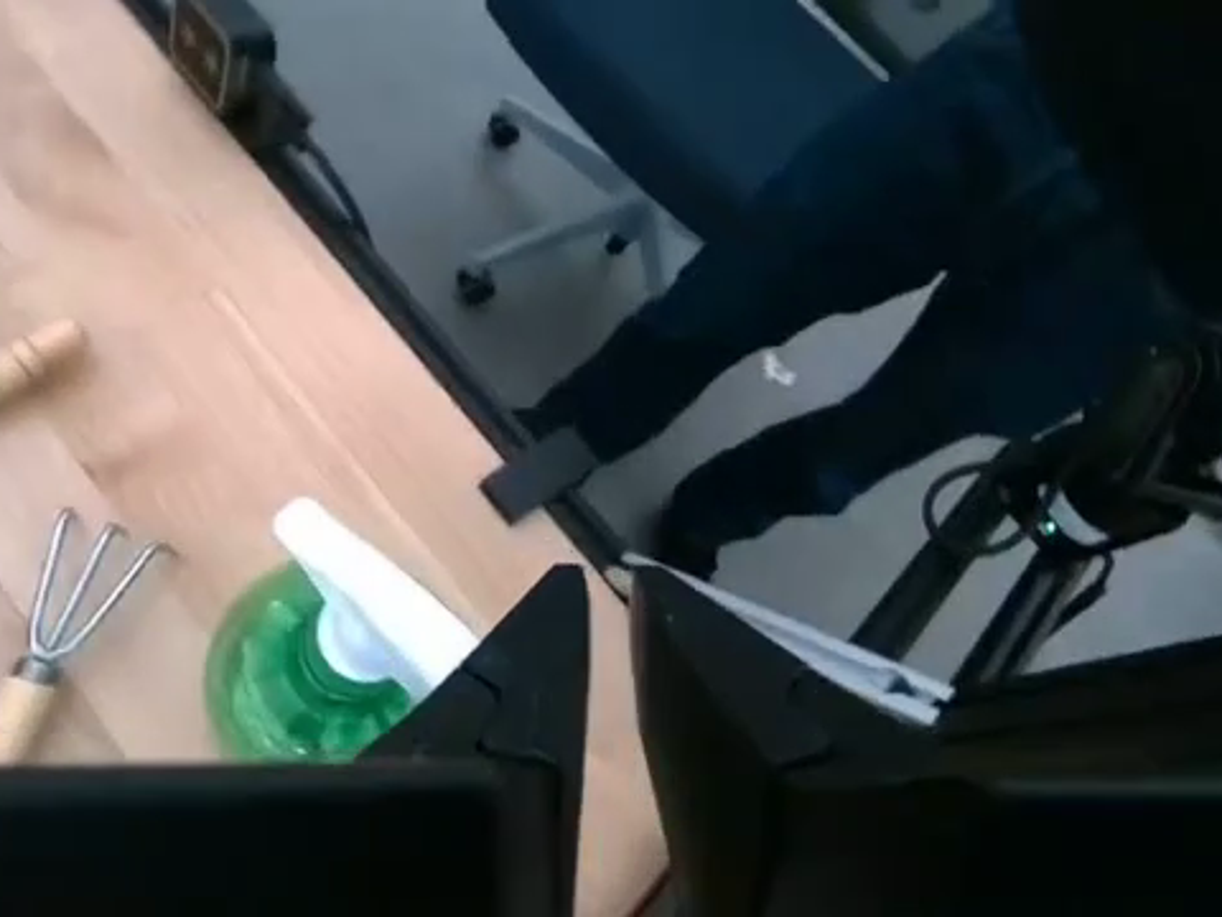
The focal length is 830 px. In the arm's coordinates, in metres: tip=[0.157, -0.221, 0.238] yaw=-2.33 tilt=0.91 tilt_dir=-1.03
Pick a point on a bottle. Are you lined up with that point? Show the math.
Bottle: at (342, 640)
Where the gripper would land if lowered vertically: (357, 819)
Gap right in the image: about -0.025 m
Gap up in the image: about 0.029 m
Image right, in the arm's axes = (cos(yaw), sin(yaw)) = (cos(-2.33), sin(-2.33)) = (-0.688, -0.725)
Image up, in the arm's axes = (-sin(yaw), cos(yaw)) = (0.725, -0.688)
Move = gap right * image right + gap up * image up = -0.025 * (-0.688, -0.725) + 0.029 * (0.725, -0.688) = (0.038, -0.002) m
New position = tip + move = (0.157, -0.221) + (0.038, -0.002) = (0.195, -0.223) m
Distance to move = sqrt(0.038^2 + (-0.002)^2) = 0.038 m
Lined up (within 0.02 m)? 0.038 >= 0.02, so no
